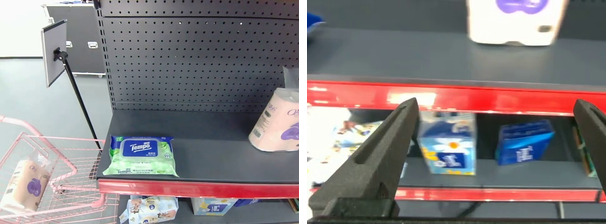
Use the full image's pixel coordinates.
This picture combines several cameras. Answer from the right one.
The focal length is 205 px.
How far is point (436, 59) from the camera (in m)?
0.345
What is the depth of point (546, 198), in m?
0.652
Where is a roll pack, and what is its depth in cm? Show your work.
Pixel: (514, 22)
Edges: (467, 23), (561, 23)
Apparent size = 561 − 467 = 94 px
True size ≈ 16.4 cm
Depth = focal length × true size ÷ apparent size = 205 × 16.4 ÷ 94 = 35.8 cm
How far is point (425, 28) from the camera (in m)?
0.415
